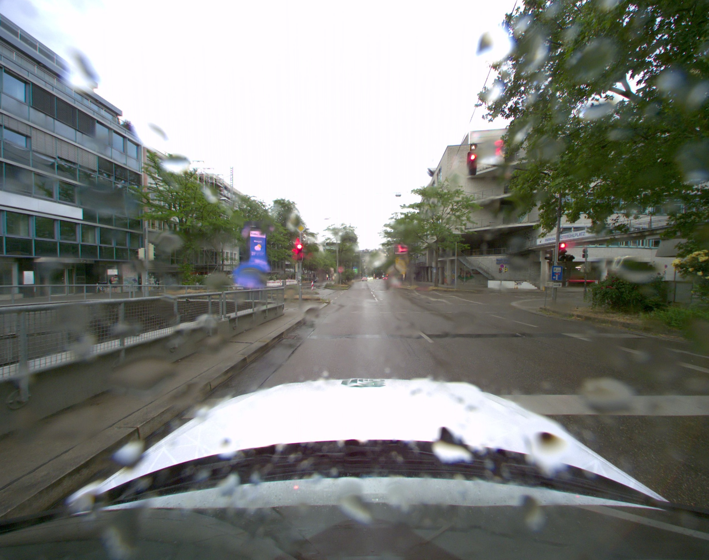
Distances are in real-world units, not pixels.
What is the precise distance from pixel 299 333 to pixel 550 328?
769 centimetres

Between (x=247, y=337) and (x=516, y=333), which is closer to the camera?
(x=247, y=337)

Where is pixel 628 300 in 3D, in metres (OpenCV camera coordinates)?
(9.73, 0.77, 9.61)

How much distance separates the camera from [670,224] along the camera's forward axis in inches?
632

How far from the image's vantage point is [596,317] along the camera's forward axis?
9246mm

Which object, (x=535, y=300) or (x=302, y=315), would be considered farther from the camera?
(x=535, y=300)

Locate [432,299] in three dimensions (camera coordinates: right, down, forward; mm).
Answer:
(5493, 1581, 19835)

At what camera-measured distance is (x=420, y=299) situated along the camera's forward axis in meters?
20.5

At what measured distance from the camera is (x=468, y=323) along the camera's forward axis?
30.3 feet

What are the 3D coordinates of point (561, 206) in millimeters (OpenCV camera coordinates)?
(10767, -3804, 14144)

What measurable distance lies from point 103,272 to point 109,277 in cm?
90

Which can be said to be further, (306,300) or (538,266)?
(538,266)

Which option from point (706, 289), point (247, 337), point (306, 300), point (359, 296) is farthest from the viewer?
point (359, 296)

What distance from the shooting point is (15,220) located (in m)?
18.7

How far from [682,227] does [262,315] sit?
20857mm

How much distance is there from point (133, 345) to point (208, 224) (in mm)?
26524

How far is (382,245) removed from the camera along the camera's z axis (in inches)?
1728

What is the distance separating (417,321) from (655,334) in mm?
6262

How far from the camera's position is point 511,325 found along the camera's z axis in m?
8.53

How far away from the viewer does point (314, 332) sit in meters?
7.64

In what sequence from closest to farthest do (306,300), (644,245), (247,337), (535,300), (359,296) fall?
1. (247,337)
2. (306,300)
3. (535,300)
4. (359,296)
5. (644,245)

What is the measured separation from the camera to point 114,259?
999 inches

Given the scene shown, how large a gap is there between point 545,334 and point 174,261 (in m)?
39.1
